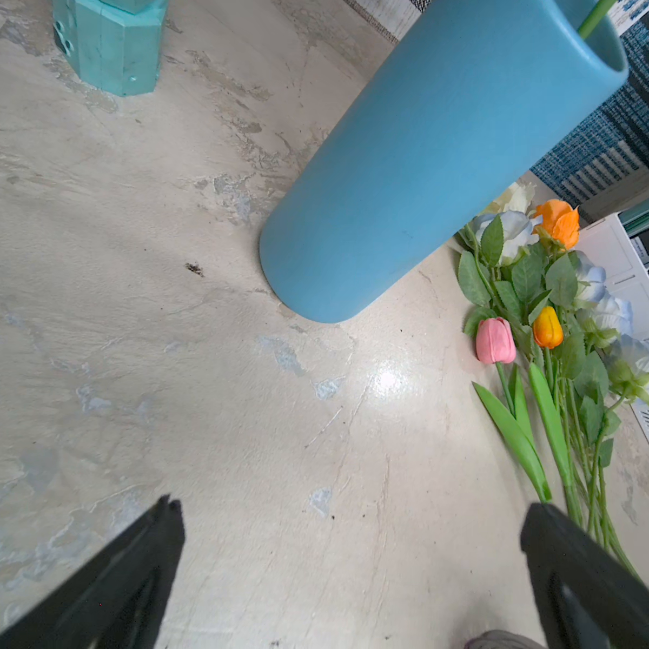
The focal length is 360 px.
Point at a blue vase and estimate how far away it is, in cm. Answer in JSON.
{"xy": [491, 79], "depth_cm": 12.7}
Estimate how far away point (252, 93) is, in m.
0.322
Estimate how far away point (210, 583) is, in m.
0.192
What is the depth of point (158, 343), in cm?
21.6
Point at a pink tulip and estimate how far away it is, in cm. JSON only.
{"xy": [495, 343], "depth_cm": 34.8}
